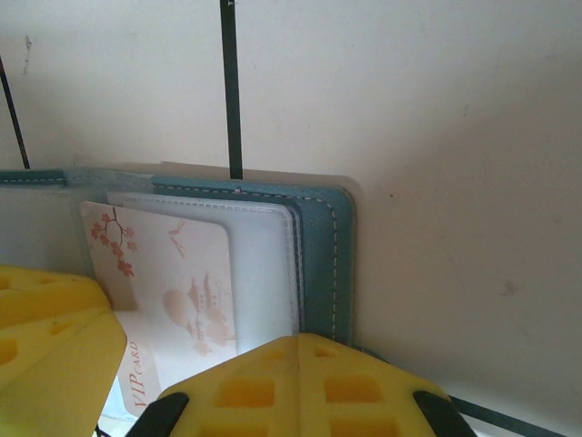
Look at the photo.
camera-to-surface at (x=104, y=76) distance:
0.103m
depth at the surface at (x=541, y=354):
0.071m
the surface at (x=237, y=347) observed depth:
0.103m
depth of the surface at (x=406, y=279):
0.079m
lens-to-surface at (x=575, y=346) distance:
0.067m
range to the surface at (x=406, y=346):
0.084m
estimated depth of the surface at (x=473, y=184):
0.067m
